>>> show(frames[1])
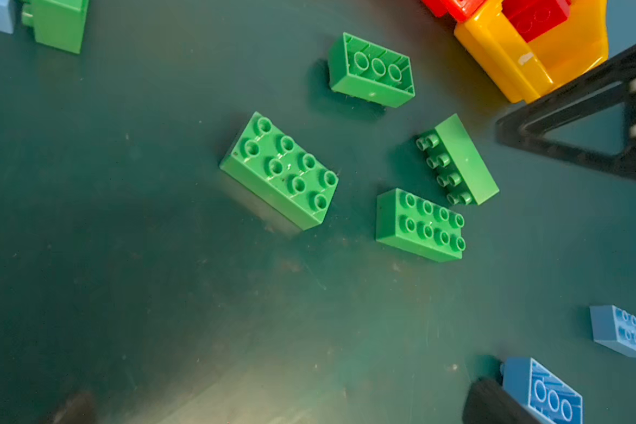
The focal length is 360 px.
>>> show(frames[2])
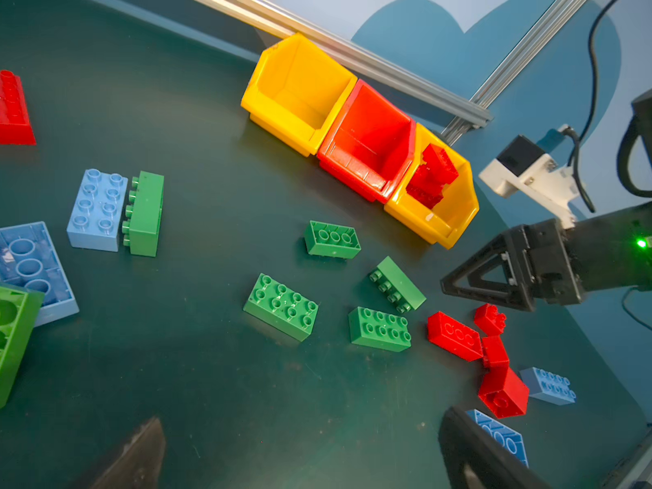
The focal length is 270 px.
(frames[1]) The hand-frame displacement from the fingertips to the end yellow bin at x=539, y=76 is 25.1 centimeters right, 2.5 centimeters up and 28.3 centimeters forward.
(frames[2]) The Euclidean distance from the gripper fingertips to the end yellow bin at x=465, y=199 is 44.4 centimeters.
